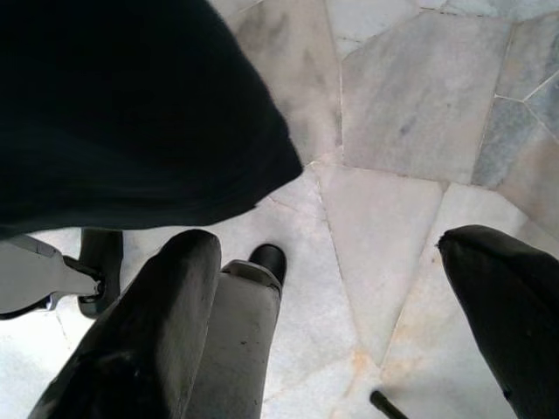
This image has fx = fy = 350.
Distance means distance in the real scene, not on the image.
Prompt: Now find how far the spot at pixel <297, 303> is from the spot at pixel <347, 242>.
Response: ~5.5 in.

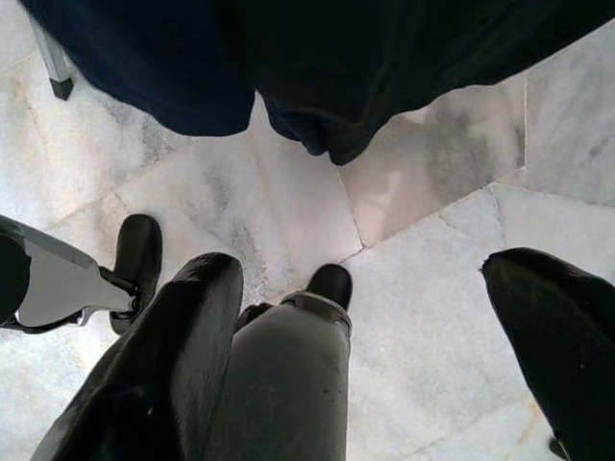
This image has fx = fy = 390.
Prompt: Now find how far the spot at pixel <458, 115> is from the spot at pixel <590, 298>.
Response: ~23.8 in.

